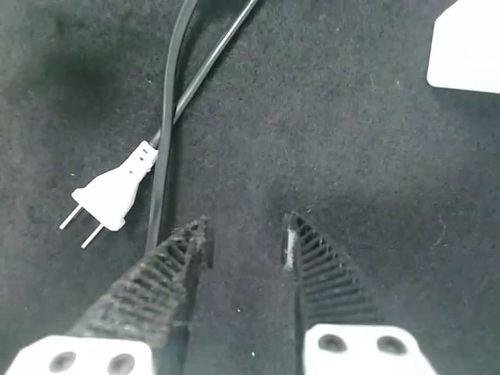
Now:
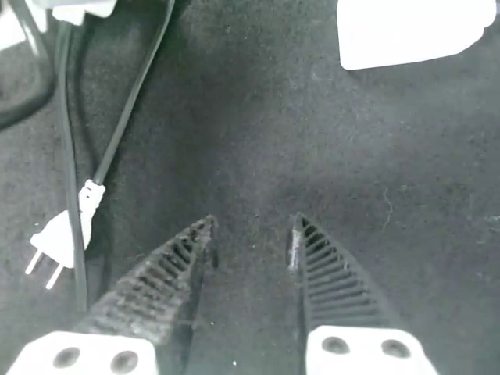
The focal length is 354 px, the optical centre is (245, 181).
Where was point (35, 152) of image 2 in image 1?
[88, 100]
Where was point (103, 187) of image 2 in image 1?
[158, 153]
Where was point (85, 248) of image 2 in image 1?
[126, 212]
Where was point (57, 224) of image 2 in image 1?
[103, 181]
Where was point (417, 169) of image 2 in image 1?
[474, 197]
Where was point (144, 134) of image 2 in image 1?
[210, 106]
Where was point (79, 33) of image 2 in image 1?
out of view
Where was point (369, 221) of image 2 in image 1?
[417, 237]
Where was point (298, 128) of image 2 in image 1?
[369, 133]
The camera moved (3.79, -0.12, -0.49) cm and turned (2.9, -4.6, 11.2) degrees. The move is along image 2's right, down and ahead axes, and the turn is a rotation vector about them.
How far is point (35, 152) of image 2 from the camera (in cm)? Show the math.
Same point in image 1: (88, 100)
Lens distortion: small
With the camera's turn undone = (88, 100) rotated by (-2.9, 4.6, -11.2) degrees = (111, 149)
Parallax in x = 111 - 35 = 76 px
Pixels from centre = 111 - 245 = -134 px
Depth = (focal length * move right - pixels from centre * move ahead) / parallax = (354 * 3.79 - (-134) * (-0.49)) / 76 = (1341.66 - 65.66) / 76 = 1276 / 76 = 16.8 cm
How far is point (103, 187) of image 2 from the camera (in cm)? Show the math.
Same point in image 1: (158, 153)
Lens distortion: small
With the camera's turn undone = (158, 153) rotated by (-2.9, 4.6, -11.2) degrees = (186, 186)
Parallax in x = 186 - 103 = 83 px
Pixels from centre = 186 - 245 = -59 px
Depth = (focal length * move right - pixels from centre * move ahead) / parallax = (354 * 3.79 - (-59) * (-0.49)) / 83 = (1341.66 - 28.91) / 83 = 1312.75 / 83 = 15.8 cm
